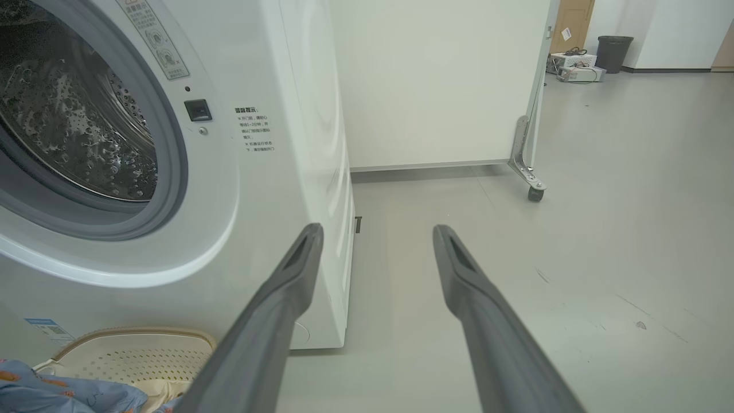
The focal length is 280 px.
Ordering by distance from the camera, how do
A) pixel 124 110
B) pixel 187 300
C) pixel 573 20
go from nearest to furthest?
pixel 187 300
pixel 124 110
pixel 573 20

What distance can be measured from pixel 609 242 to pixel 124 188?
1199mm

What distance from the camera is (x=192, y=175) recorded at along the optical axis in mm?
338

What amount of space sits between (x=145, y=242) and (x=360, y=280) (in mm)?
448

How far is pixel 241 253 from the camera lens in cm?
38.3

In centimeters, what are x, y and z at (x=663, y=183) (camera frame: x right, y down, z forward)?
(106.6, -7.6, 94.1)

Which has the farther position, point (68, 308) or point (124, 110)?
point (124, 110)

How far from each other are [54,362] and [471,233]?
0.91 m

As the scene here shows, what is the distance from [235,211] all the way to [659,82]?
3.15m

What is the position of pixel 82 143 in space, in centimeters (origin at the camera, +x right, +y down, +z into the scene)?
(-56.9, -12.5, 55.2)

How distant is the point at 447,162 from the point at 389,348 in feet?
2.24

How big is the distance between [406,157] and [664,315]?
30.10 inches

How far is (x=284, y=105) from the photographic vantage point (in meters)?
0.28

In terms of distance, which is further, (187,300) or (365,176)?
(365,176)

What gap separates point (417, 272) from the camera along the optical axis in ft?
2.32

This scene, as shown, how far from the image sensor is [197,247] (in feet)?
1.30

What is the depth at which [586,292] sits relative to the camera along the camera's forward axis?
24.47 inches

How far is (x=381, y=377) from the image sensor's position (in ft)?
1.67

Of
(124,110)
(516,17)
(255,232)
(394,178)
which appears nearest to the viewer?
(255,232)

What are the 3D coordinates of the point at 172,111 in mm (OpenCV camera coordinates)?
(-201, -99, 295)

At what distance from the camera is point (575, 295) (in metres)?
0.62

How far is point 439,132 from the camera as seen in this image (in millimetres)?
947
